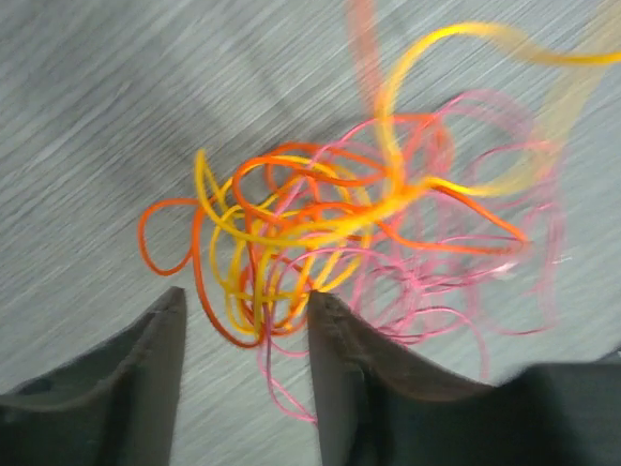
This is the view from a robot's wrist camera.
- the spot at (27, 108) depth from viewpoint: 14.7 cm.
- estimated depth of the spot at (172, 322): 11.5 cm.
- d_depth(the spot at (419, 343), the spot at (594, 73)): 3.3 cm.
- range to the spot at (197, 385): 21.1 cm.
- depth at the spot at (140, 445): 8.1 cm.
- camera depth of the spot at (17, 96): 14.5 cm.
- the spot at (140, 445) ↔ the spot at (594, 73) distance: 22.0 cm.
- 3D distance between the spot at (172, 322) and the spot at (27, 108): 9.5 cm.
